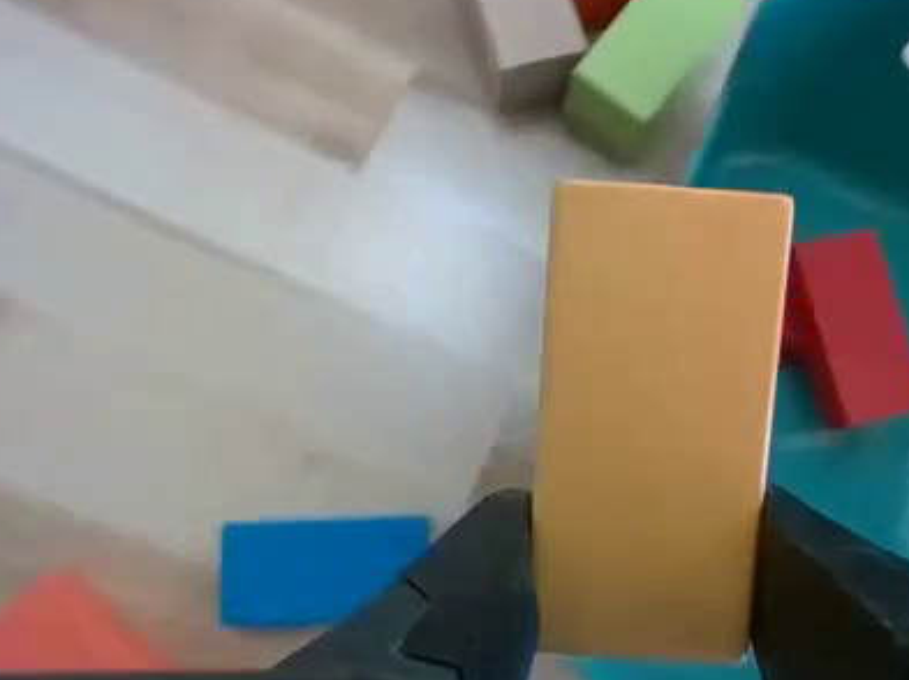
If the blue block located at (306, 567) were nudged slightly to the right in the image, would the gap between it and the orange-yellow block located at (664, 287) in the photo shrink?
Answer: Yes
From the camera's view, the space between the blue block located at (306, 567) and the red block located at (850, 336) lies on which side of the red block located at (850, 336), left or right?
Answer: Left
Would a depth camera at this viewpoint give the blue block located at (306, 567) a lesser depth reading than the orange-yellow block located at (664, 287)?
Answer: No
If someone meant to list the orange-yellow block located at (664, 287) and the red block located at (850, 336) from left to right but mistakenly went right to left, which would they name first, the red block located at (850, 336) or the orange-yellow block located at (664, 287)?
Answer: The red block
